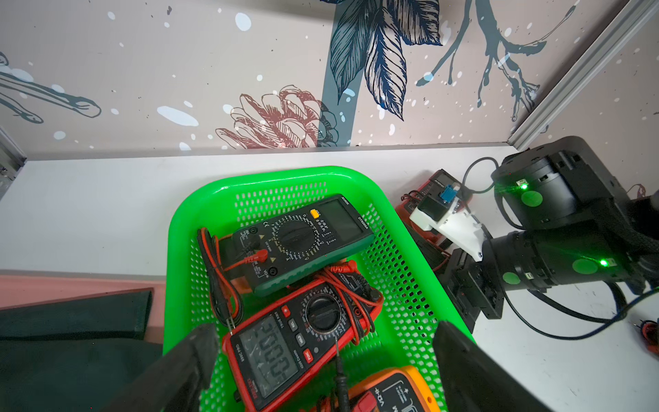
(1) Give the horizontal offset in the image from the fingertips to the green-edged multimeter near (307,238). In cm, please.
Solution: 2.2 centimetres to the left or so.
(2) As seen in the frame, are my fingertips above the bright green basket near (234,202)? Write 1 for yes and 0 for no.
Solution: 0.
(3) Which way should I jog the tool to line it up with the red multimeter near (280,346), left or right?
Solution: That's left.
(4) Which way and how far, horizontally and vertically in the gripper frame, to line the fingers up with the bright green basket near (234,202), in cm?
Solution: The gripper should go 12.0 centimetres to the left and 5.1 centimetres down.
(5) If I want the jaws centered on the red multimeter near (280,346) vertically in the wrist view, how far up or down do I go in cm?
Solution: I'd say 14.0 centimetres down.
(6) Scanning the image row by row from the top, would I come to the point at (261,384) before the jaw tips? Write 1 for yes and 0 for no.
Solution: 0.
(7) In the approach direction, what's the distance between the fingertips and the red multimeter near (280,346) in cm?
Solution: 8.4 centimetres forward.
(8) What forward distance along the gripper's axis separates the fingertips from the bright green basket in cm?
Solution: The bright green basket is 21.0 centimetres ahead.
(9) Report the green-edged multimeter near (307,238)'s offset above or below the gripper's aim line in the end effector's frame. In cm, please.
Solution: You'd move 7.8 centimetres down.
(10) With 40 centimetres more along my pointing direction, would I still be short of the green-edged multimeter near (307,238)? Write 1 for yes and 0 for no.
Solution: 0
